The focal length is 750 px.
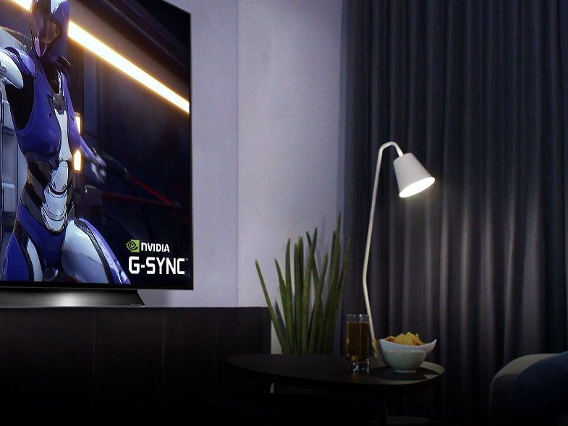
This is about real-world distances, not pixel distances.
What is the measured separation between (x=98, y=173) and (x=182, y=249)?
50 cm

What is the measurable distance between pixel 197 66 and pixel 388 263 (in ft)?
4.27

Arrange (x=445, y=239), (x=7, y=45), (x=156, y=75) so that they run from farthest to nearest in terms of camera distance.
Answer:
(x=445, y=239) > (x=156, y=75) > (x=7, y=45)

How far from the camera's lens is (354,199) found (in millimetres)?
3668

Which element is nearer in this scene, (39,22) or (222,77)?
(39,22)

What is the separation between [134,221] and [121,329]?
1.86 feet

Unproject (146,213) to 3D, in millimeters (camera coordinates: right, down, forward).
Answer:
(-495, 2, 2772)

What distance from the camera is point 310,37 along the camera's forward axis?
386 centimetres

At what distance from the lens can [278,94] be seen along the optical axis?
384 centimetres

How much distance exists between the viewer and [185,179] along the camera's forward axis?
302cm

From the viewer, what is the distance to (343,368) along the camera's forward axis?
205cm

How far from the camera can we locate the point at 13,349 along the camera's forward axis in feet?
6.32

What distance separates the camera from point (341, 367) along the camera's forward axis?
82.2 inches

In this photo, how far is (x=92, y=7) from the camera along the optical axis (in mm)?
2658

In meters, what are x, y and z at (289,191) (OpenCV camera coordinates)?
(0.03, -0.11, 3.78)

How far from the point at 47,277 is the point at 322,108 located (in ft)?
6.24

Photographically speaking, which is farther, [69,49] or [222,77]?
[222,77]

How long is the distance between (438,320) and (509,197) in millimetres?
677

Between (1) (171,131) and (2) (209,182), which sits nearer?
(1) (171,131)

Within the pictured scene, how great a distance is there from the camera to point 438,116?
3592 millimetres

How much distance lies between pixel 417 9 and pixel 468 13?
0.82 feet

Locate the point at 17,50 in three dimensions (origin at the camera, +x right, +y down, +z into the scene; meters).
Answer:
(-0.78, -0.48, 2.31)

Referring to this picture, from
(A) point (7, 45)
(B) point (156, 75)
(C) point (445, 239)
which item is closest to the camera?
(A) point (7, 45)
